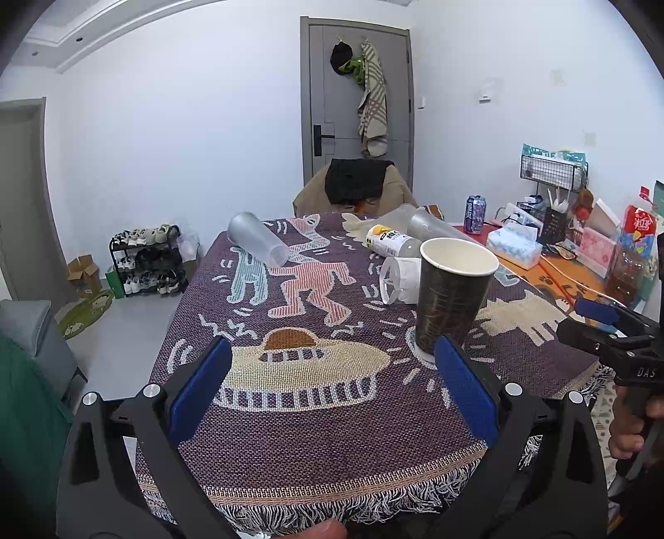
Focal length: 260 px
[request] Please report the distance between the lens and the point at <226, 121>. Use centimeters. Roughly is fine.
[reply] Its depth is about 152cm.
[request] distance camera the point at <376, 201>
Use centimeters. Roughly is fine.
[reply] Close to 114cm.
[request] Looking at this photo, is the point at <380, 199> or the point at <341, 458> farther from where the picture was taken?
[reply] The point at <380, 199> is deeper.
